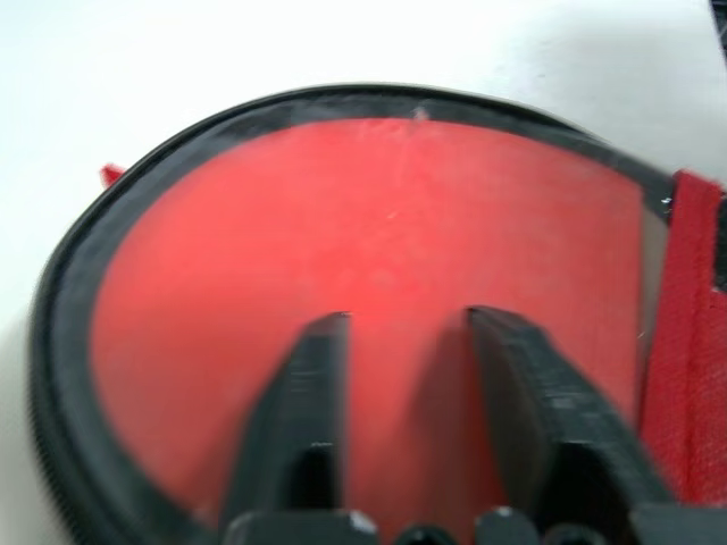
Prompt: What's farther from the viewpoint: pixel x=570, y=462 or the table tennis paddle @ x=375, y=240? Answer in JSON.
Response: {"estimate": "table tennis paddle @ x=375, y=240"}

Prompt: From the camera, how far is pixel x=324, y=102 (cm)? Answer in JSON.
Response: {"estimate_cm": 15.2}

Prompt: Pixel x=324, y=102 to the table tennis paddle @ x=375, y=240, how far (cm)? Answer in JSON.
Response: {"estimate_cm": 6.1}

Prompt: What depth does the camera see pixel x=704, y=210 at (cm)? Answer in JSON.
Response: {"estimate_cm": 12.3}

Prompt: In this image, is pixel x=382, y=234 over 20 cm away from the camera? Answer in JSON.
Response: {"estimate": false}

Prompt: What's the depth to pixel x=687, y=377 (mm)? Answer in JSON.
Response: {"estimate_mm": 95}

